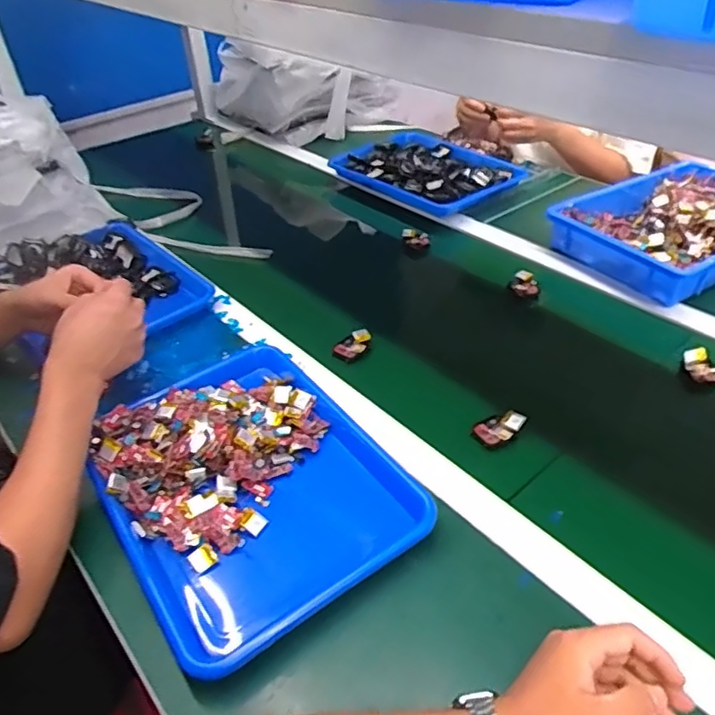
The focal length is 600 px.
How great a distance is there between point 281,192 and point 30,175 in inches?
23.83

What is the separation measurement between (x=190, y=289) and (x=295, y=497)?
411mm

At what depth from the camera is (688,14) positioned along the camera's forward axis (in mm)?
263

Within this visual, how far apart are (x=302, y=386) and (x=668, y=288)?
49.7cm

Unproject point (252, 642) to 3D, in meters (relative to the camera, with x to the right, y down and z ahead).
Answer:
(-0.081, 0.220, 0.461)

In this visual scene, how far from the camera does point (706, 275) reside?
78.6cm

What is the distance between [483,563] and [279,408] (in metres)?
0.268

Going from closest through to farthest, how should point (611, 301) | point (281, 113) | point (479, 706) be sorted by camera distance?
point (479, 706) → point (611, 301) → point (281, 113)

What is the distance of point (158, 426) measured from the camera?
2.051 feet

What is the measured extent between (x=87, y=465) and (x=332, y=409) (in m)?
0.253

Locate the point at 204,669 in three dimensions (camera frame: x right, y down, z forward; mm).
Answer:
(-115, 234, 448)

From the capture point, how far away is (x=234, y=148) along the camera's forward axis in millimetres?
1386

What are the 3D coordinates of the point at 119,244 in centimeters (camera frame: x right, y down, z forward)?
(-36.8, -17.5, 92.5)

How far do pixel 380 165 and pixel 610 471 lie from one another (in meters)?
0.692

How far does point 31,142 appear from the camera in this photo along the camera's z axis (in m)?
0.896

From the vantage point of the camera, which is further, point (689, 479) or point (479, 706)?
point (689, 479)

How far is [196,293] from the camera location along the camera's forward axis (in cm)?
85.9

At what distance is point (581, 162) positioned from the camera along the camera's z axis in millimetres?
1115

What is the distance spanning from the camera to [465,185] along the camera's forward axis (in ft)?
3.382

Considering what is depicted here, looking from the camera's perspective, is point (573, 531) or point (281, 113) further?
point (281, 113)

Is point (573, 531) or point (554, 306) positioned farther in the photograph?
point (554, 306)

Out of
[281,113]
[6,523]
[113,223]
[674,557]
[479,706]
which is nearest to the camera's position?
[479,706]

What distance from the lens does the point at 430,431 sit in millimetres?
668
